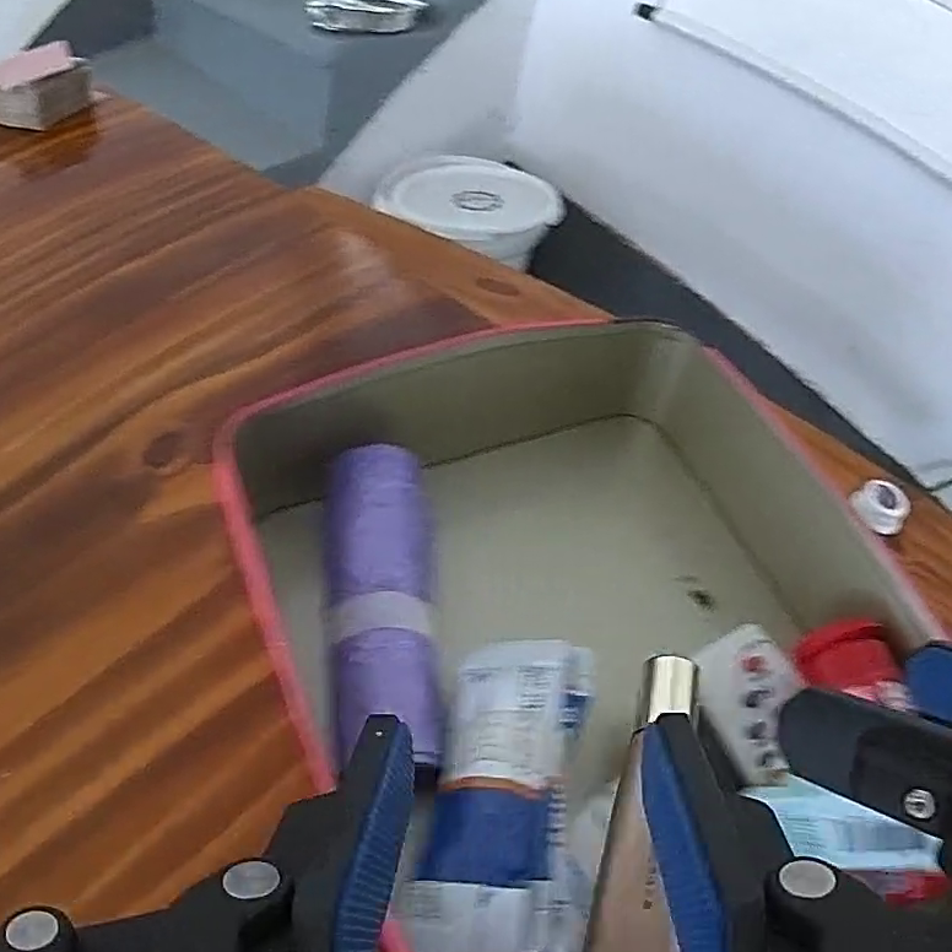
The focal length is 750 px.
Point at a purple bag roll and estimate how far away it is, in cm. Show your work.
Position in the image: (379, 551)
Edge pixels: (327, 609), (432, 603)
Span in the image = sqrt((432 - 327)^2 + (609 - 603)^2) = 105 px
Real span: about 3.1 cm
Distance = focal length * real span / span in the image = 750 * 3.1 / 105 = 22.1 cm
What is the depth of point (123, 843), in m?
0.190
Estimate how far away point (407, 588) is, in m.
0.220
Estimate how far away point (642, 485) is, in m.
0.292
